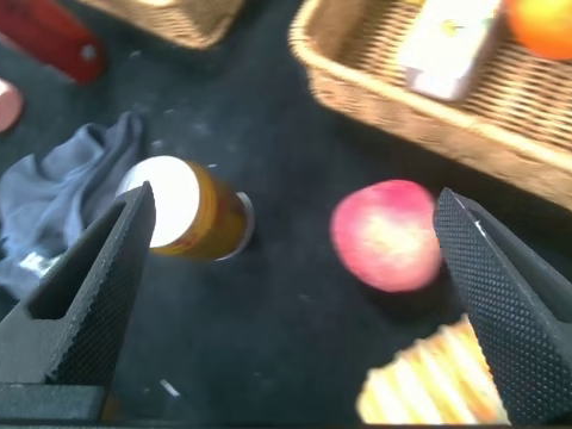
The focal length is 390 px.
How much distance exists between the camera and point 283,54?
0.341m

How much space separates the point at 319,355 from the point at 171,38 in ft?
1.057

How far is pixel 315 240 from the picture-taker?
30.0cm

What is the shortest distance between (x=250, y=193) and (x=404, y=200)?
13.5 cm

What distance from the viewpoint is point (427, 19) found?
10.11 inches

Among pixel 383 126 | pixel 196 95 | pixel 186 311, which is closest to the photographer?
pixel 383 126

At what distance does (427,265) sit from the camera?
233 millimetres

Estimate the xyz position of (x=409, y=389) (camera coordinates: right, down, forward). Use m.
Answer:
(0.073, 0.104, 0.232)

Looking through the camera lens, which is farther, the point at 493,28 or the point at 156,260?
the point at 156,260

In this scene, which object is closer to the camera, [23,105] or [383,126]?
[383,126]

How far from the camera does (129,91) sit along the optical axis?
0.382m

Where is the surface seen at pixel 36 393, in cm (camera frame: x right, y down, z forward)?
(-4.1, 2.9, 6.0)

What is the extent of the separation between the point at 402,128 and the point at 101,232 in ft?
0.768

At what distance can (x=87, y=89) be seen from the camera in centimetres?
39.9

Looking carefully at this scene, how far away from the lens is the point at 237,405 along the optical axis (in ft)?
0.956

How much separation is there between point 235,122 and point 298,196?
91 millimetres

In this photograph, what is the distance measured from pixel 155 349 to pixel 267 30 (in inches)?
11.72

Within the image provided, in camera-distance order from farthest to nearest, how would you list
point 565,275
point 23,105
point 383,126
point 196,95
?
point 23,105 > point 196,95 > point 383,126 > point 565,275

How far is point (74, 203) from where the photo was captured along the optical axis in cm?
32.2

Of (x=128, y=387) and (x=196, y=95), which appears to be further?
(x=196, y=95)

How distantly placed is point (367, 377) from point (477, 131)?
174 millimetres

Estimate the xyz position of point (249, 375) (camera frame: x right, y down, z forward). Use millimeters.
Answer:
(-28, 124, 293)

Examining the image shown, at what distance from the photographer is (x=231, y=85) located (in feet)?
1.146
